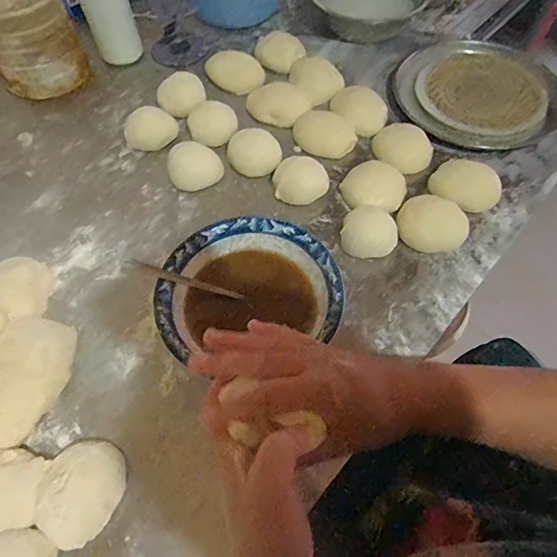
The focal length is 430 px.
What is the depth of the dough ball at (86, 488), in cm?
35.2
